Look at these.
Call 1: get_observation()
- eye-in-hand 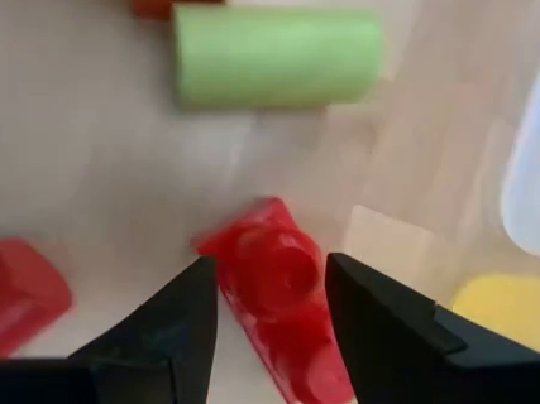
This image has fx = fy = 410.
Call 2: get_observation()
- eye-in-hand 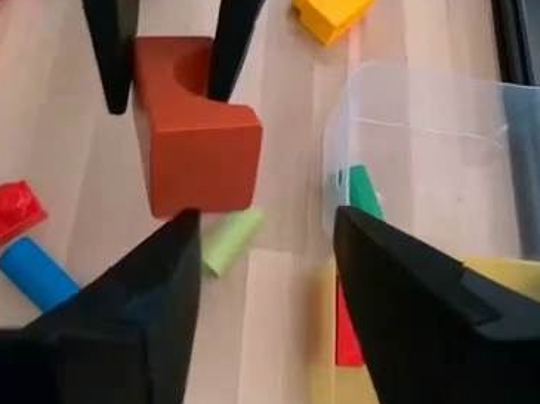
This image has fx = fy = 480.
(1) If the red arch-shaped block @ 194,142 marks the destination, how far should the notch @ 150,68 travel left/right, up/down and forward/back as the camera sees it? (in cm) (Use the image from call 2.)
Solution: 1.5 cm to the right; 2.3 cm down; 2.4 cm back
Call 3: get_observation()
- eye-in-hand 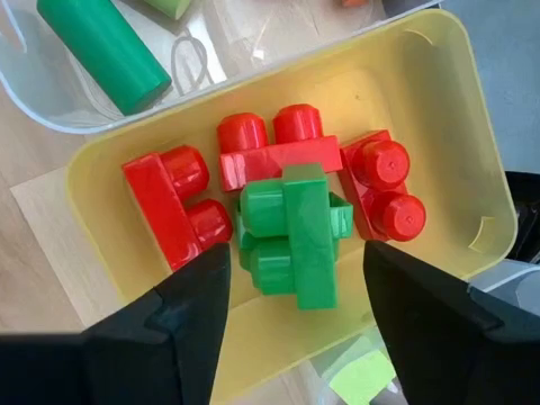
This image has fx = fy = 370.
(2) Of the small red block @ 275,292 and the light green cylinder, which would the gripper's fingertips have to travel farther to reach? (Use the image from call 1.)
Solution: the light green cylinder
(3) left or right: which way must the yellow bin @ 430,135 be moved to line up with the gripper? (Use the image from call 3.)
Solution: left
